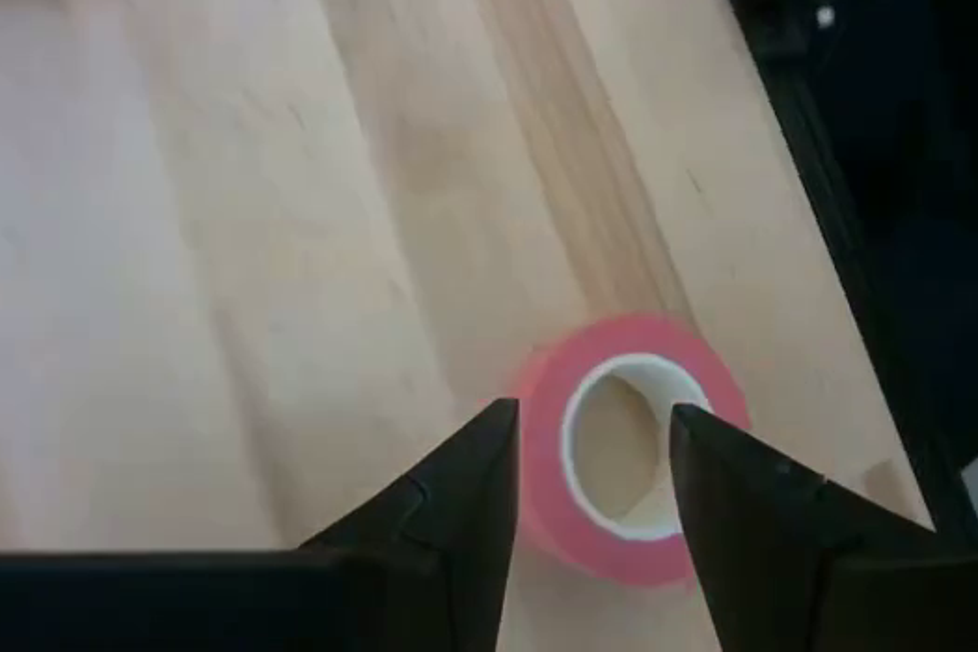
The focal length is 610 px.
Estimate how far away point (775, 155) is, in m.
0.204
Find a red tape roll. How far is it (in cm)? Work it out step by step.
Location: (634, 347)
Opposite edges: (571, 564), (664, 321)
Apparent span = √((664 - 571)² + (564 - 321)²) = 260 px
Real span ≈ 6.0 cm
Distance = focal length · real span / apparent span = 610 · 6.0 / 260 = 14.1 cm
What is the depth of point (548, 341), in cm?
16.2
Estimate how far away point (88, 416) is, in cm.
12.3
